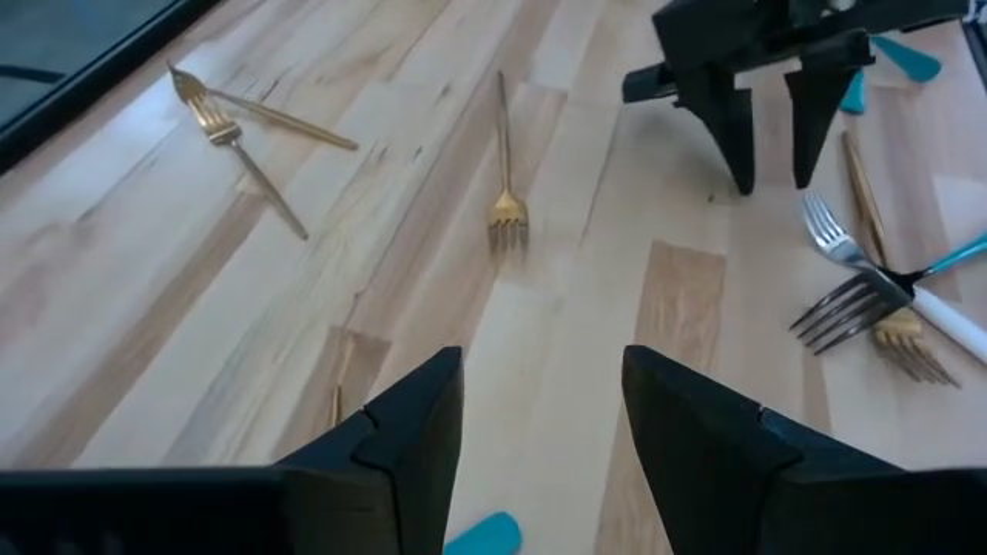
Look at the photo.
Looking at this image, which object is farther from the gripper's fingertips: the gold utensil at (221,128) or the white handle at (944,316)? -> gold utensil
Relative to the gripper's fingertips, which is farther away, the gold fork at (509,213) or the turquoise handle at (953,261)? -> turquoise handle
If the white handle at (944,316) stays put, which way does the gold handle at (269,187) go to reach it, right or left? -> right
